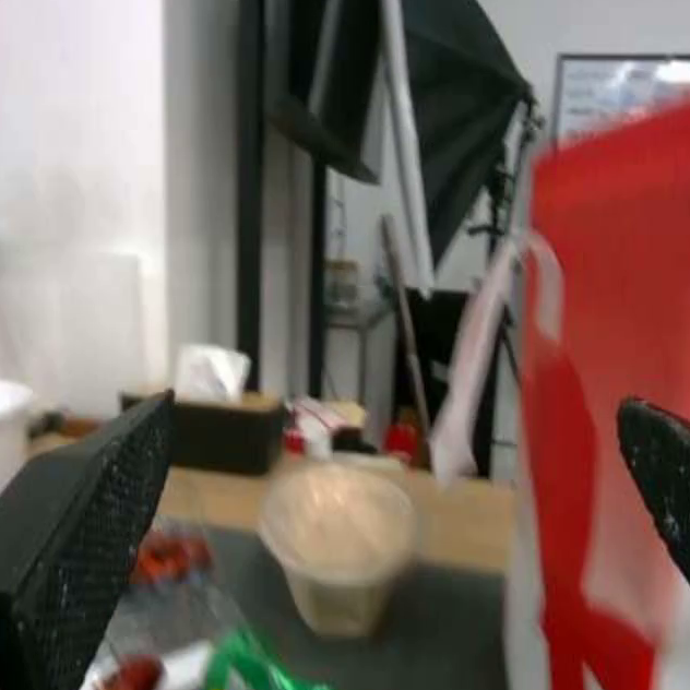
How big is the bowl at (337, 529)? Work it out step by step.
Physical span ≈ 15.7 cm
Endpoints: (296, 606), (368, 473)
Apparent span = √((368 − 296)² + (606 − 473)²) = 151 px
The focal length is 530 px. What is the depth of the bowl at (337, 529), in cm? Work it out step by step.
Depth = focal length × physical span / apparent span = 530 × 15.7 / 151 = 55.1 cm
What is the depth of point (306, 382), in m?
1.53
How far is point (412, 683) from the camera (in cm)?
43.4
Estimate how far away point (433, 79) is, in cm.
126.5
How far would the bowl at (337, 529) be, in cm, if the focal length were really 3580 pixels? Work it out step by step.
Depth = focal length × physical span / apparent span = 3580 × 15.7 / 151 = 372.2 cm
